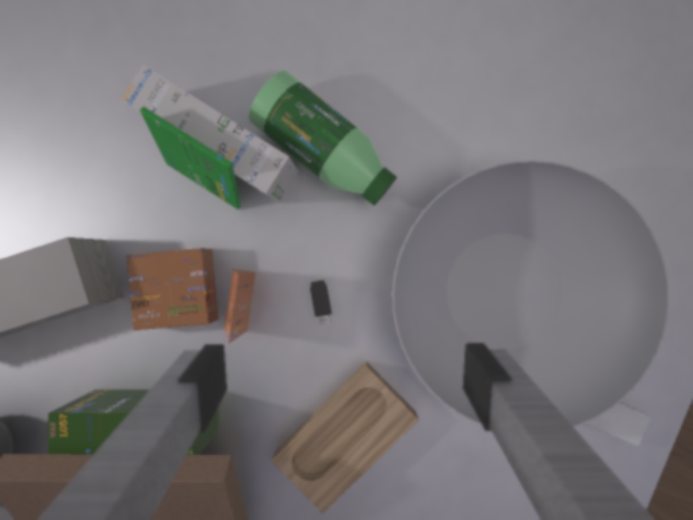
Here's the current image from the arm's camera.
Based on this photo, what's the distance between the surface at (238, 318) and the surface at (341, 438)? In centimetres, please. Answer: Around 14 centimeters.
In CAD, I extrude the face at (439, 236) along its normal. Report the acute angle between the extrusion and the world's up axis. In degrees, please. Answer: Around 35°.
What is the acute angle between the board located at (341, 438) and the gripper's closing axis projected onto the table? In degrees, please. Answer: Around 44°.
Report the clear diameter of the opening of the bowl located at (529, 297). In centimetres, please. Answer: Around 20 centimeters.
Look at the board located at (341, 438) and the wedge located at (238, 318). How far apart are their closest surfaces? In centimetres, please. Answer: Around 9 centimeters.
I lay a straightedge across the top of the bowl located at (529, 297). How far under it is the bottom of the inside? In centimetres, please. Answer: Around 5 centimeters.
